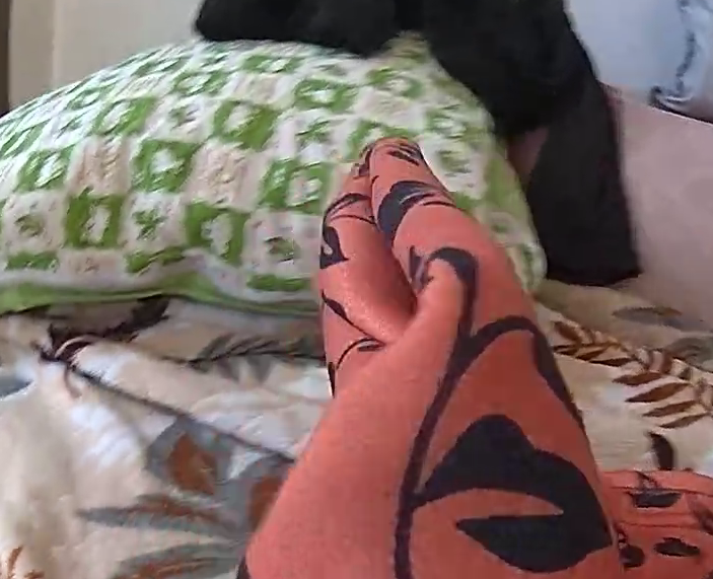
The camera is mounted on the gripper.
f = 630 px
The camera is separated from the spot at (271, 293) by 16.7 inches.
distance from the spot at (27, 195) to the spot at (53, 401) is roughly 5.6 inches
Behind the spot at (709, 517), at a greater camera distance, sits the spot at (27, 195), by 4.9 inches.
The direct distance between the spot at (685, 160) and the spot at (709, 517) works out to 13.8 inches.
The camera is separated from the spot at (439, 503) by 2.9 inches.
